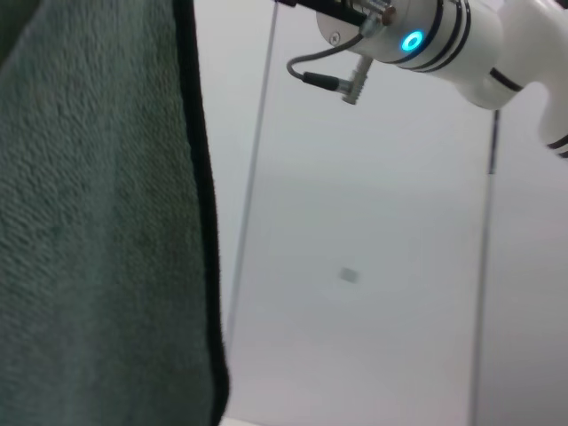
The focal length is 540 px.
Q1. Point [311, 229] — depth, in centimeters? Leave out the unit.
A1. 87.1

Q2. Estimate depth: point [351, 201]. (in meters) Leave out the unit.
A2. 0.869

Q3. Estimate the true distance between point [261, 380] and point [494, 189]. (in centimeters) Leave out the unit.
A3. 46.8

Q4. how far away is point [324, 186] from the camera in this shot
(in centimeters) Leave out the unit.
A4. 88.0

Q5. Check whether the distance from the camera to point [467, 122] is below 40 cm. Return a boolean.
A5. false

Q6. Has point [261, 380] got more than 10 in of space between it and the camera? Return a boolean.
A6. true

